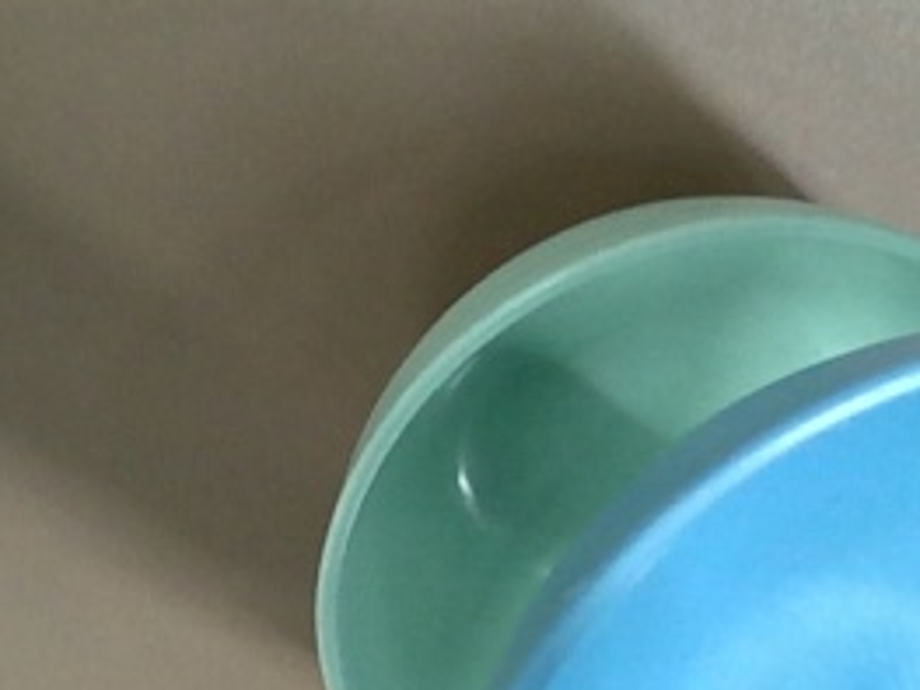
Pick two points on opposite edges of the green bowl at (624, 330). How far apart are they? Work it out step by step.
Physical size: about 11.4 cm
Edge pixels: (323, 663), (850, 218)
Size in pixels = sqrt((850 - 323)^2 + (663 - 218)^2) = 690 px
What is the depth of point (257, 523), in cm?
27.0
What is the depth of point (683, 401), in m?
0.258
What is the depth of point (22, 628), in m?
0.272
